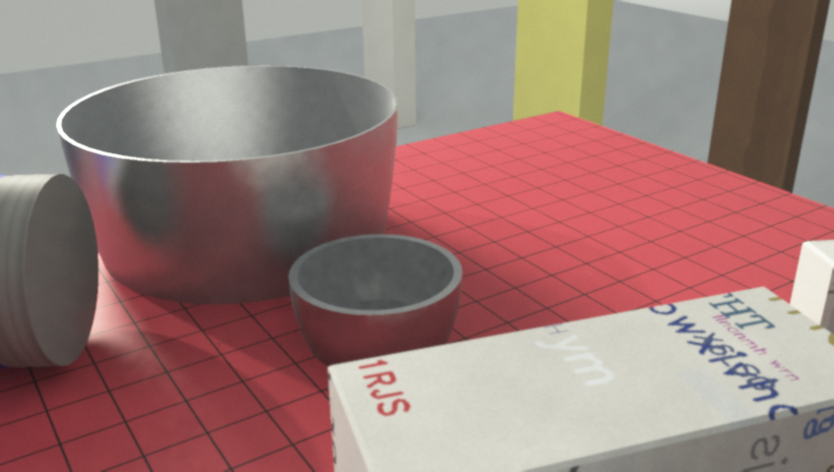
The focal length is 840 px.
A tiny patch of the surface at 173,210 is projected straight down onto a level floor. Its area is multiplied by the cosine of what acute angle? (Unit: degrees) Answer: 84°
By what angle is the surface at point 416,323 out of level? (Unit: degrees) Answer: 87°
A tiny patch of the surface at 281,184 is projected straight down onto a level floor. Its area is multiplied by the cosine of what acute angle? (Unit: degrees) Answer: 86°
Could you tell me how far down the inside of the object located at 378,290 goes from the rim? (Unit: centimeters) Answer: 2.2cm
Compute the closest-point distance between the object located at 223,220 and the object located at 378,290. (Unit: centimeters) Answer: 0.9cm
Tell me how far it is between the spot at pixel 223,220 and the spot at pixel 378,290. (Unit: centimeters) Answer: 5.8cm
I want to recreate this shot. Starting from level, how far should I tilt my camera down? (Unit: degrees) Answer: 25°
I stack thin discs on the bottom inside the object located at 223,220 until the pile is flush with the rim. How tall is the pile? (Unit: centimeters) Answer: 4.9cm
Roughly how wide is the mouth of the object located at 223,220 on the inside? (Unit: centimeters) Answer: 12.4cm
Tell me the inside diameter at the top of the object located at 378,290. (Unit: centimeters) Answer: 4.9cm
